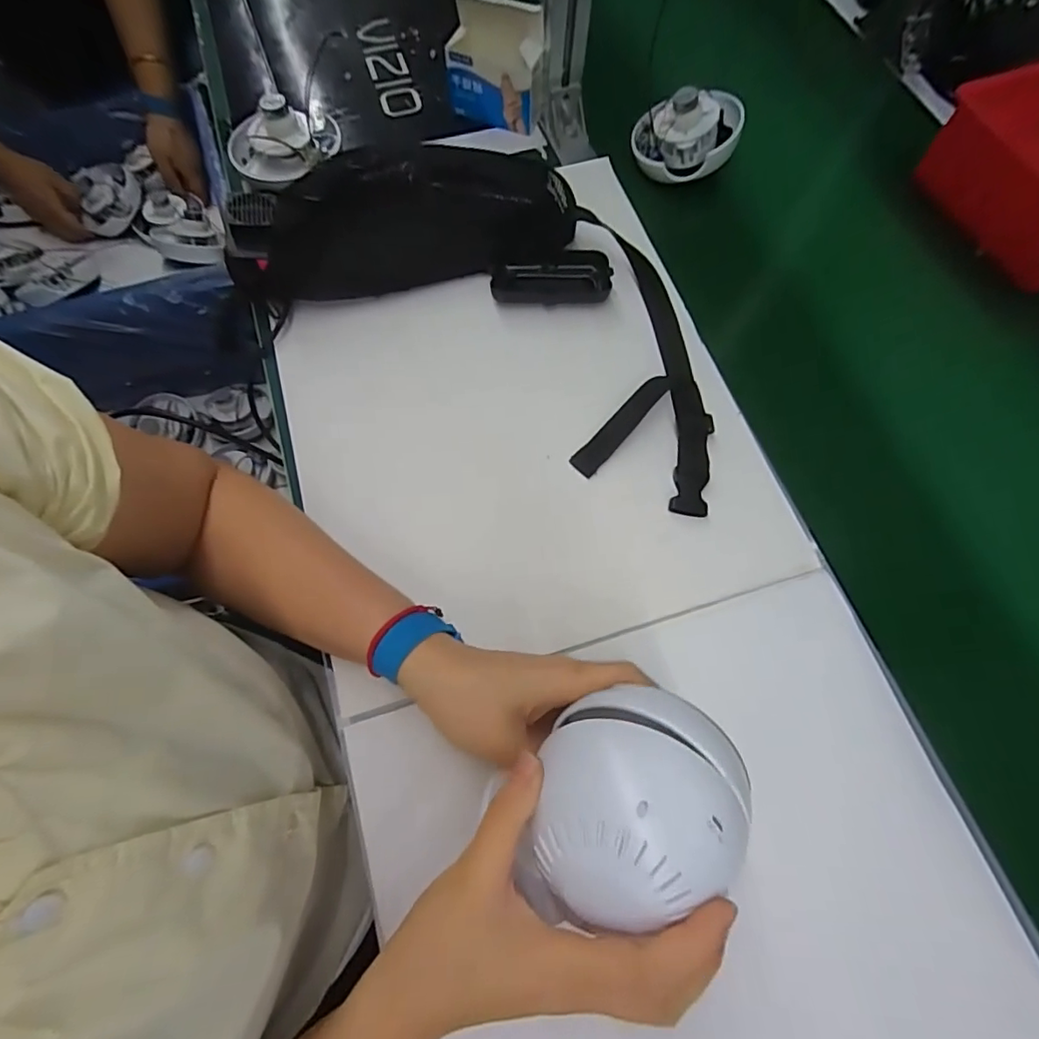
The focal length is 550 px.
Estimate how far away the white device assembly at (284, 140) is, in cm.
55.9
